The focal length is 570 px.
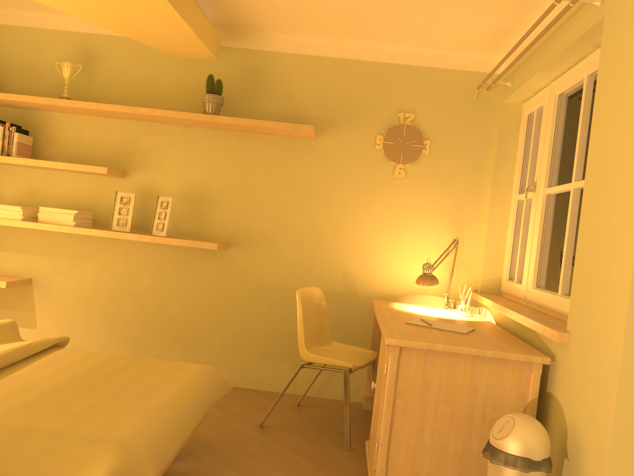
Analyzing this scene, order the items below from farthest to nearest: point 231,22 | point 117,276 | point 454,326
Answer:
point 117,276
point 231,22
point 454,326

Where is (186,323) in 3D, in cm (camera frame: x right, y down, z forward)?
(-89, 59, 392)

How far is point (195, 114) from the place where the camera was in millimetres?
3598

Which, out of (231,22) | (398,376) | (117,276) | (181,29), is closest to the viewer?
(398,376)

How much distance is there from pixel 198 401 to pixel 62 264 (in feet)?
6.91

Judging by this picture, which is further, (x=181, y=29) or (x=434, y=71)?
(x=434, y=71)

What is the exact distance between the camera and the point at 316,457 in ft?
9.34

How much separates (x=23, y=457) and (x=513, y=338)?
209 cm

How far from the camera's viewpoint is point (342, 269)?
3859 mm

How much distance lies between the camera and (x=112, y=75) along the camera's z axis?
393 cm

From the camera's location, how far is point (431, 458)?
94.1 inches

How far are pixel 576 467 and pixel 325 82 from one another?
9.03 feet

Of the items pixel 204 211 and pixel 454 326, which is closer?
pixel 454 326

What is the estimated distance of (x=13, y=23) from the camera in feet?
13.0

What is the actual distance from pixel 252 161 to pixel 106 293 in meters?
1.36

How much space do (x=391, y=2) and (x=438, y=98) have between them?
0.90m

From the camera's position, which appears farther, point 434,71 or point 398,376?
point 434,71

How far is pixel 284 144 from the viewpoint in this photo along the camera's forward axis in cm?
387

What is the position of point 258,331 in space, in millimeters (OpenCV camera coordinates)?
(-402, 639, 3892)

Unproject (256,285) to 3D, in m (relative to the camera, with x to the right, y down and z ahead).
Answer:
(-0.41, 0.32, 3.89)

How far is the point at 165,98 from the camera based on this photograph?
154 inches

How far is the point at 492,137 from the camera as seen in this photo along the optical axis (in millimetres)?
3799

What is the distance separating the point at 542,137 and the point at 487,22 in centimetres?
72
